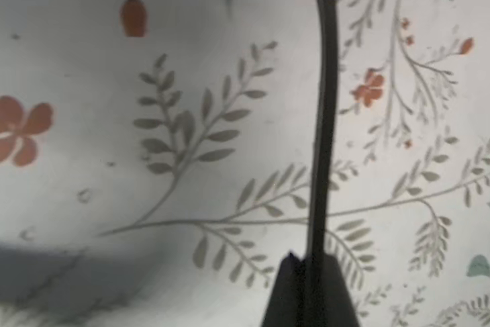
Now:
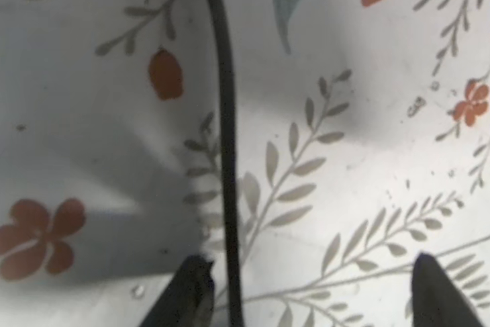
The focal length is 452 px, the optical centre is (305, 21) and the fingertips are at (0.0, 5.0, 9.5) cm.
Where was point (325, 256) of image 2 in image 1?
[241, 196]
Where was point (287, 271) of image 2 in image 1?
[208, 202]
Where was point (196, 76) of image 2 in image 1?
[157, 22]
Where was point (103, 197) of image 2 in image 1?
[69, 107]
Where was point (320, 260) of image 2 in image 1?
[236, 198]
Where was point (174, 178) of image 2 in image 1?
[127, 103]
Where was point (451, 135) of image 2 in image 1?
[351, 112]
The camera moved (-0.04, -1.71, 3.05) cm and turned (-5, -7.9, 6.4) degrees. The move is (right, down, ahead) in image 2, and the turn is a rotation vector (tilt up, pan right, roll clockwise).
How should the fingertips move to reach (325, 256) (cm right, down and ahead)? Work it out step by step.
Same point in image 1: (241, 196)
Lens distortion: small
With the camera's turn undone = (241, 196) rotated by (5, 7.9, -6.4) degrees = (322, 153)
Parallax in y = 153 - 256 = -103 px
Pixels from centre = 153 - 21 = 132 px
Depth = (focal length * move down - pixels from centre * move ahead) / parallax = (452 * (-1.71) - 132 * 3.05) / (-103) = (-772.92 - 402.6) / (-103) = -1175.52 / (-103) = 11.4 cm
Right of the camera ~ 0.5 cm
Down from the camera ~ 5.6 cm
From the fingertips = (right, down, depth) - fingertips = (0.5, 5.6, 11.4) - (0.0, 5.0, 9.5) = (0.5, 0.6, 1.9) cm
Between the fingers? no
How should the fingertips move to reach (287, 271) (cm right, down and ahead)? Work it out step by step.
Same point in image 1: (208, 202)
Lens distortion: small
With the camera's turn undone = (208, 202) rotated by (5, 7.9, -6.4) degrees = (291, 161)
Parallax in y = 161 - 271 = -110 px
Pixels from centre = 161 - 21 = 140 px
Depth = (focal length * move down - pixels from centre * move ahead) / parallax = (452 * (-1.71) - 140 * 3.05) / (-110) = (-772.92 - 427) / (-110) = -1199.92 / (-110) = 10.9 cm
Right of the camera ~ -0.4 cm
Down from the camera ~ 5.6 cm
From the fingertips = (right, down, depth) - fingertips = (-0.4, 5.6, 10.9) - (0.0, 5.0, 9.5) = (-0.4, 0.6, 1.4) cm
Between the fingers? maybe
